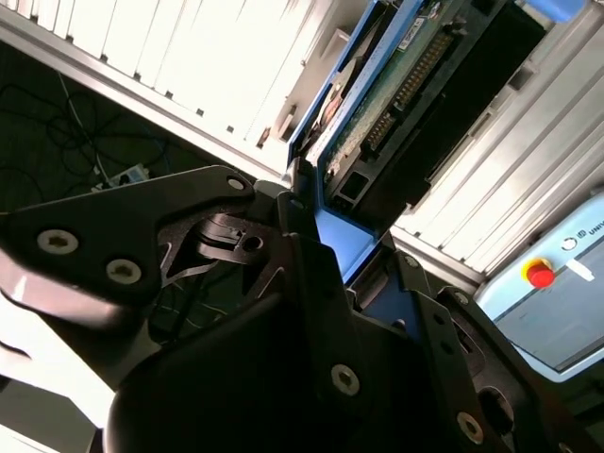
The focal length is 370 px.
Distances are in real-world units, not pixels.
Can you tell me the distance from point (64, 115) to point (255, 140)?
1.181 metres

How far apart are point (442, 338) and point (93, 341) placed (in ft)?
0.247

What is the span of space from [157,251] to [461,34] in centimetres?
10.1

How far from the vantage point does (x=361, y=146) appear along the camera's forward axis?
125 mm

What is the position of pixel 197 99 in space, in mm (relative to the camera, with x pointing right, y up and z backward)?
(-120, 146, -435)

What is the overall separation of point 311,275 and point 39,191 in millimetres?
1687

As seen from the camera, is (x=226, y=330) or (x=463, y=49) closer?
(x=226, y=330)

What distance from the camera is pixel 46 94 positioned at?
1.270 m

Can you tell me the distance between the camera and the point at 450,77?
110 millimetres

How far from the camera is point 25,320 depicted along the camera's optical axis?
65mm

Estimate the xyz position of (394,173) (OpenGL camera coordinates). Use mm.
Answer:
(31, 17, -125)

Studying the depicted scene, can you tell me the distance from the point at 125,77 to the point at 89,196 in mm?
414

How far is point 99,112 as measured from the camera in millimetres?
1289

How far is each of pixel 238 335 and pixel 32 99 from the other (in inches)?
62.29

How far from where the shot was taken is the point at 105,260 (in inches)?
2.69

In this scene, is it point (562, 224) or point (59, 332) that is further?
point (562, 224)

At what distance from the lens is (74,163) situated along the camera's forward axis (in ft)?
4.515

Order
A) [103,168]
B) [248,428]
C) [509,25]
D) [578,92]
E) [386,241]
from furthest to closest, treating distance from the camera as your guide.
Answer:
[103,168]
[578,92]
[386,241]
[509,25]
[248,428]

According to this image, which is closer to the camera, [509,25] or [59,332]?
[59,332]

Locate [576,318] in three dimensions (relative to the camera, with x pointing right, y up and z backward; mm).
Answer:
(385, -132, -516)

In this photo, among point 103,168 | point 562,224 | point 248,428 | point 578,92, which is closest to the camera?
point 248,428

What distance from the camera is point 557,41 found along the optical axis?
0.385 m

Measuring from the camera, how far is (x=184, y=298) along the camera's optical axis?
1.632 meters
